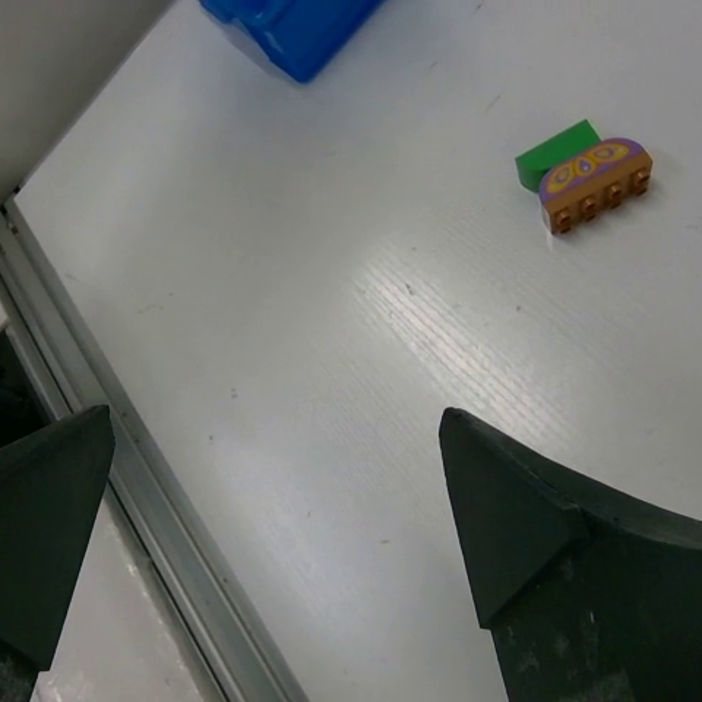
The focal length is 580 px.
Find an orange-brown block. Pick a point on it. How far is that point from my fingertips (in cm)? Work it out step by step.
Where the fingertips would meet: at (273, 420), depth ≈ 14.9 cm
Orange-brown block: at (591, 183), depth ≈ 34.7 cm
Forward = object depth − fingertip depth = 34.7 − 14.9 = 19.8 cm
Right of the fingertips ≈ 18.6 cm
Down from the fingertips ≈ -11.9 cm
Distance = √(forward² + right² + down²) = √(19.8² + 18.6² + (-11.9)²) = 29.7 cm
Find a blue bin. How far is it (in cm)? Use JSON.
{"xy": [302, 32], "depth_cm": 46.4}
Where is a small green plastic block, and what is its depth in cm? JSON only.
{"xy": [571, 142], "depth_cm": 35.9}
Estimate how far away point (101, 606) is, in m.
0.47
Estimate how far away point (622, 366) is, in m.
0.34
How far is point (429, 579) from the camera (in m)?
0.36
